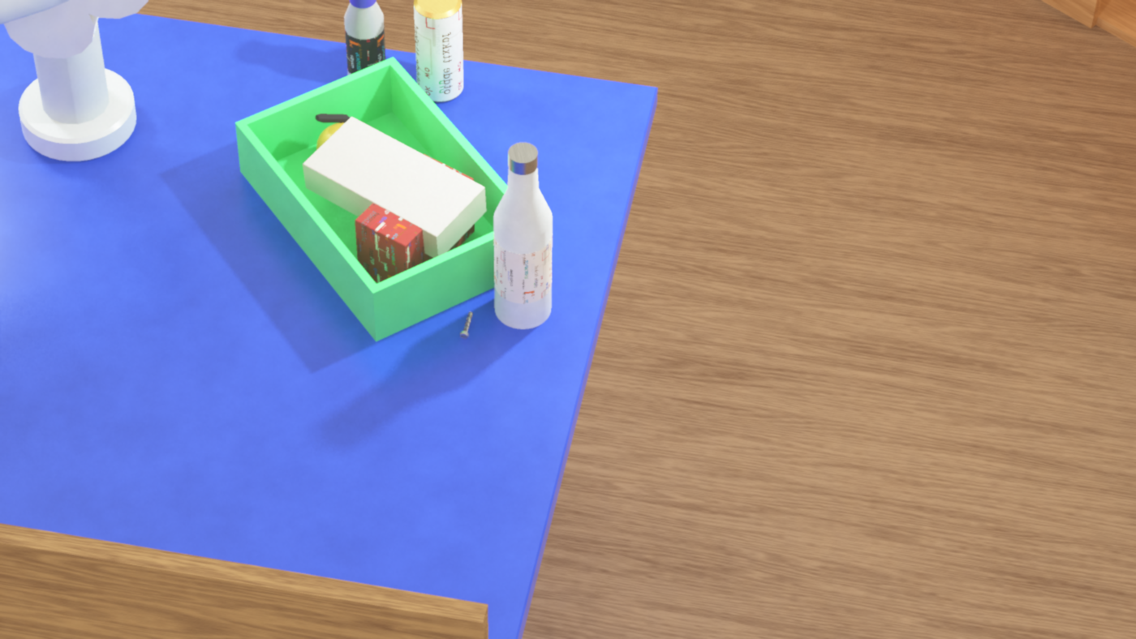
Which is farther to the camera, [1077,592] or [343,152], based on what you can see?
[1077,592]

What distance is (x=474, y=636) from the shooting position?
7.502 feet

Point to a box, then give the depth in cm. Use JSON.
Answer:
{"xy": [394, 184], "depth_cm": 289.1}

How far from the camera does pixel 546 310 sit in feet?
9.420

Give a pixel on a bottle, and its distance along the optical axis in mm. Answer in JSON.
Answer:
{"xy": [522, 245], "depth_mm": 2777}

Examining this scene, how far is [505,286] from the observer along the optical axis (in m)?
2.831

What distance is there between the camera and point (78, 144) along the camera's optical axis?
3010 mm

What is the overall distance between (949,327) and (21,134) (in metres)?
1.363

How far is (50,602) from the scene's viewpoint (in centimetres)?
237.3

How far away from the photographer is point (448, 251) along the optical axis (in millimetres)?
2843

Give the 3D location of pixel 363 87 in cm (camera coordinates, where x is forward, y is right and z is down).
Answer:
(303.5, -22.8, -25.9)

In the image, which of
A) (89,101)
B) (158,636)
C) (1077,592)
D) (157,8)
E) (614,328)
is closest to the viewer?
(158,636)

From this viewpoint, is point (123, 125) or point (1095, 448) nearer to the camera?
point (123, 125)

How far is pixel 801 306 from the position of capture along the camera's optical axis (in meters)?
3.791

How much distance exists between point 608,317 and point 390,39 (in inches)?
25.90

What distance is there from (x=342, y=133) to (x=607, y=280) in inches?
12.89

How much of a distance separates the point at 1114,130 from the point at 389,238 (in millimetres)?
1570

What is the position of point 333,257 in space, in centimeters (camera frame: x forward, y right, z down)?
(286.5, -24.7, -6.5)

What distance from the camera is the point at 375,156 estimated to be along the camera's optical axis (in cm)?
291.6
